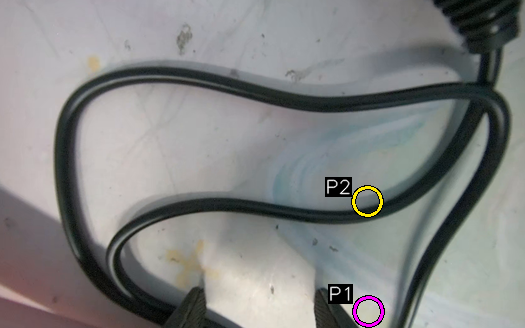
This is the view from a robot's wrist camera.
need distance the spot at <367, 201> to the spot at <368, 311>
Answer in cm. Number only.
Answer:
5.3
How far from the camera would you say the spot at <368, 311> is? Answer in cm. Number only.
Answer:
10.1
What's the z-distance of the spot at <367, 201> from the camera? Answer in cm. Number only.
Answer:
9.0
